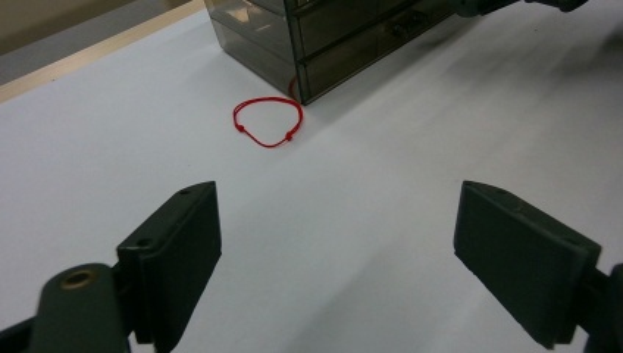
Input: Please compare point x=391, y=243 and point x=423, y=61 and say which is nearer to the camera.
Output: Point x=391, y=243.
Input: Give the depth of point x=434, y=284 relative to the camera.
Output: 15.3 cm.
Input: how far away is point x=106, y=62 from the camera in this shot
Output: 33.5 cm.
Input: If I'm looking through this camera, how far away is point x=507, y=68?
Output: 25.0 cm.
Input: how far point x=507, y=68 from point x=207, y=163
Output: 24.1 cm.
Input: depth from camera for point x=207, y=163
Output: 22.2 cm.
